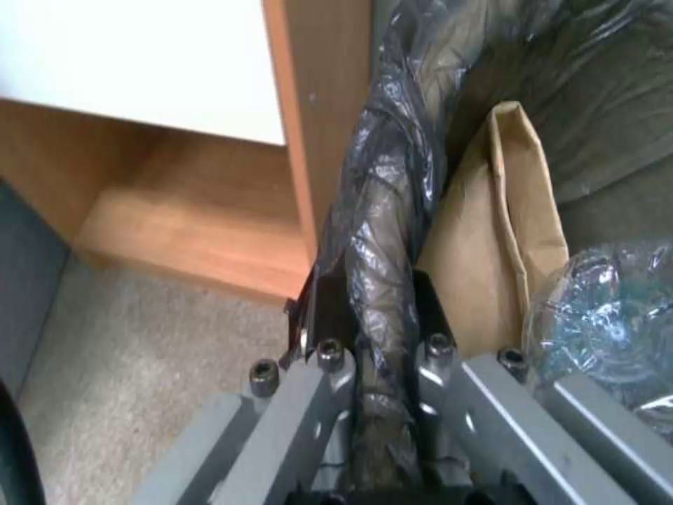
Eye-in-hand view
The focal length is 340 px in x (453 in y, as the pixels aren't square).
The depth of the surface at (181, 92) is 294 millimetres.
Between the surface at (17, 67) and the surface at (73, 269), the lens is nearest to the surface at (17, 67).
The depth of the surface at (89, 280) exceeds that of the surface at (495, 437) by 526 millimetres.
The Euclidean distance from the surface at (495, 437) to the surface at (58, 70) measures 409 millimetres.
